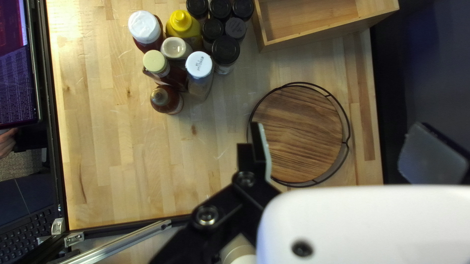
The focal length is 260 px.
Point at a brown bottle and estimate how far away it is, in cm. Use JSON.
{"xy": [167, 102], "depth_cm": 46.6}
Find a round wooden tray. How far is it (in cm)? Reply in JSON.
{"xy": [296, 113], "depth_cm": 60.7}
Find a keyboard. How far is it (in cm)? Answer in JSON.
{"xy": [31, 227], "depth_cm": 75.5}
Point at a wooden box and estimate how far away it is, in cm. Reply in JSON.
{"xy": [292, 22], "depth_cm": 62.3}
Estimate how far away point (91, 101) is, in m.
0.59
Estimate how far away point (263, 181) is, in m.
0.10
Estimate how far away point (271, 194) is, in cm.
9.5
